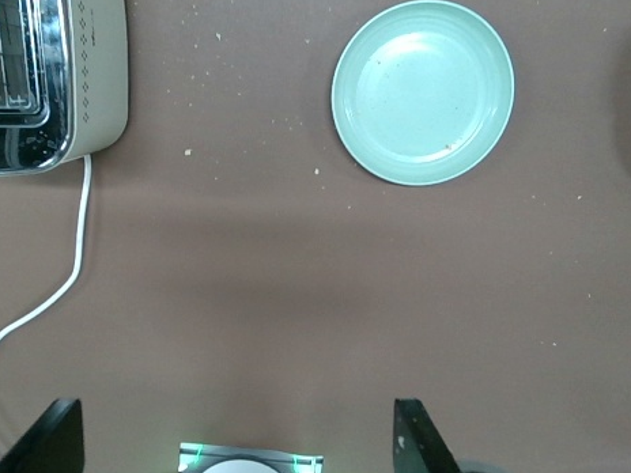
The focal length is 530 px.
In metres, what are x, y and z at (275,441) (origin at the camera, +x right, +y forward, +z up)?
(-0.055, 0.721, -0.276)

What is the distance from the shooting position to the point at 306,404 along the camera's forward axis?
706mm

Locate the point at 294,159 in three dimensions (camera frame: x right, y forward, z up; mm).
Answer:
(-25, 610, 89)

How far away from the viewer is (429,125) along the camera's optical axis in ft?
1.974

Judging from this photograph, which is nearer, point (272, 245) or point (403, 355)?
point (272, 245)

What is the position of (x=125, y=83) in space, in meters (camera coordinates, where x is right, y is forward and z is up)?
(-0.206, 0.550, 0.166)

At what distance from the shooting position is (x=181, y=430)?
709mm

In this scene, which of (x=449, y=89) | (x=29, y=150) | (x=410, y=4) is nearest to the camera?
(x=29, y=150)

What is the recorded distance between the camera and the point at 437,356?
0.695 m

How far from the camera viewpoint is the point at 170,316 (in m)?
0.659

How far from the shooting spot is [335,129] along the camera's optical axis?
0.602 meters

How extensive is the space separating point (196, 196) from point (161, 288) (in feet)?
0.420

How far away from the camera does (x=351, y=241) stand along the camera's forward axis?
2.108ft

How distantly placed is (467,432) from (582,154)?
1.271ft

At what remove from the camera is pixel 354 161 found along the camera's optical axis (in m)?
0.614

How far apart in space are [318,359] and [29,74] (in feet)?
1.543

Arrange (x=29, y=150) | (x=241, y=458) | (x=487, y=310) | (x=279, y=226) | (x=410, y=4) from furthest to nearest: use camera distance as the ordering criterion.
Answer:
(x=241, y=458) → (x=487, y=310) → (x=279, y=226) → (x=410, y=4) → (x=29, y=150)

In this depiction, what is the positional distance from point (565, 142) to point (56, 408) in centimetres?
62.0

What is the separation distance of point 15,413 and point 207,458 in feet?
0.874

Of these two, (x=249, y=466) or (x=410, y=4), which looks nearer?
(x=410, y=4)

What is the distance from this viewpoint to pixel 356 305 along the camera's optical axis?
2.192ft

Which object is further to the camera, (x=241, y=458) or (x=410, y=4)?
(x=241, y=458)

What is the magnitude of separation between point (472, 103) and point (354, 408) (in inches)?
16.21
